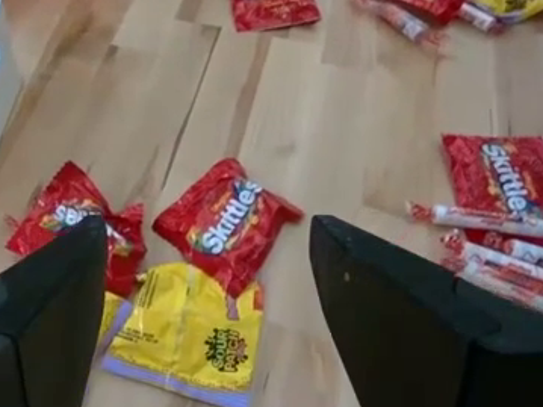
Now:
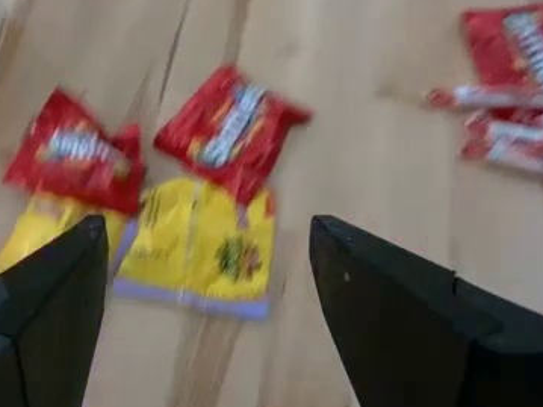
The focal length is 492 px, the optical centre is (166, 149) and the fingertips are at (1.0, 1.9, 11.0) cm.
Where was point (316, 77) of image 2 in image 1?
[310, 179]
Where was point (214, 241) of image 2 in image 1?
[203, 329]
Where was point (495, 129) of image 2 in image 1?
[468, 249]
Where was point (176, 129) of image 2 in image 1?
[176, 213]
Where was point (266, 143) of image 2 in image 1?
[259, 237]
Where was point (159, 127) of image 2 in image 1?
[160, 211]
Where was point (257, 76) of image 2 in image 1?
[255, 172]
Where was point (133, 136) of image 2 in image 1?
[137, 215]
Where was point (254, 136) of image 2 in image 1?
[250, 229]
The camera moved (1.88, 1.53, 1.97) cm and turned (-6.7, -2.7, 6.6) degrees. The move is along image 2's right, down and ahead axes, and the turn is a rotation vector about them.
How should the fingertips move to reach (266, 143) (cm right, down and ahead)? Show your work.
Same point in image 1: (259, 237)
Lens distortion: small
With the camera's turn undone = (259, 237) rotated by (6.7, 2.7, -6.6) degrees = (288, 167)
Disparity in y = 167 - 143 = 24 px
Pixels from centre = 167 - 149 = 18 px
Depth = (focal length * move down - pixels from centre * move ahead) / disparity = (492 * 1.53 - 18 * 1.97) / 24 = (752.76 - 35.46) / 24 = 717.3 / 24 = 29.9 cm
Right of the camera = (x - centre x) * depth / focal length = (266 - 166) * 29.9 / 492 = 6.1 cm
Down from the camera = (y - centre y) * depth / focal length = (143 - 149) * 29.9 / 492 = -0.4 cm
Offset = (right, down, depth) - fingertips = (6.1, -0.4, 29.9) - (1.0, 1.9, 11.0) = (5.1, -2.3, 18.9) cm
Between the fingers? no
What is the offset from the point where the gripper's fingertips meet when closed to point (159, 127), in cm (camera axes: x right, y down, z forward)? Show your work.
Same point in image 1: (160, 211)
Lens distortion: small
With the camera's turn undone = (160, 211) rotated by (6.7, 2.7, -6.6) degrees = (187, 152)
Disparity in x = 187 - 159 = 28 px
Pixels from centre = 187 - 166 = 21 px
Depth = (focal length * move right - pixels from centre * move ahead) / disparity = (492 * 1.88 - 21 * 1.97) / 28 = (924.96 - 41.37) / 28 = 883.59 / 28 = 31.6 cm
Right of the camera = (x - centre x) * depth / focal length = (159 - 166) * 31.6 / 492 = -0.4 cm
Down from the camera = (y - centre y) * depth / focal length = (127 - 149) * 31.6 / 492 = -1.4 cm
Offset = (right, down, depth) - fingertips = (-0.4, -1.4, 31.6) - (1.0, 1.9, 11.0) = (-1.4, -3.3, 20.6) cm
Between the fingers? no
